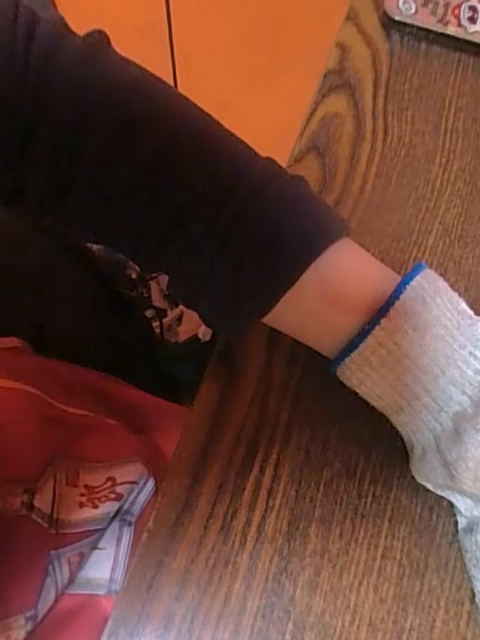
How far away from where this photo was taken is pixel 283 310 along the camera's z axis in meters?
0.205

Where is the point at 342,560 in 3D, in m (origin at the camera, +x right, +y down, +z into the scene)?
(0.043, 0.101, 0.201)

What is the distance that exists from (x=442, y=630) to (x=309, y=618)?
0.055m

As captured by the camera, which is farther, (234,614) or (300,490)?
(300,490)

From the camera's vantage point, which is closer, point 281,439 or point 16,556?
point 281,439

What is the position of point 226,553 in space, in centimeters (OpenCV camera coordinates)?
(-0.5, 9.6, 20.3)

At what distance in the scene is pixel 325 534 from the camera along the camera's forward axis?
0.206m

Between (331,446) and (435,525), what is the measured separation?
5.6 centimetres

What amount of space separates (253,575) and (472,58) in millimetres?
306

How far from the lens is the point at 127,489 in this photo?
14.94 inches

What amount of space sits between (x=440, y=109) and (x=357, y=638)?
27.2 centimetres

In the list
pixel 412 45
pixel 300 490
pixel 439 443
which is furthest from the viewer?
pixel 412 45

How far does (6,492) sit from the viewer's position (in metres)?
0.349

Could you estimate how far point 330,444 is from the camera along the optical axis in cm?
22.2

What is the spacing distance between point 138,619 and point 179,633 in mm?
17

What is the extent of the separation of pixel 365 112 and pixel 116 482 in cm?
29.8

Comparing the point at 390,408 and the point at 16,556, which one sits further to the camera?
the point at 16,556

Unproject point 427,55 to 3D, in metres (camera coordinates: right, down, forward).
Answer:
(0.109, -0.149, 0.307)

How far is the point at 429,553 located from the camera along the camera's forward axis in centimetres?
20.2

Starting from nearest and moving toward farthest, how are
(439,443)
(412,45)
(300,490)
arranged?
1. (439,443)
2. (300,490)
3. (412,45)

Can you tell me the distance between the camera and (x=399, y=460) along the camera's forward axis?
0.216m

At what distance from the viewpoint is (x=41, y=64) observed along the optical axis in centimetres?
24.1

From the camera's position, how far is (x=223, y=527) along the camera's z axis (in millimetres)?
207
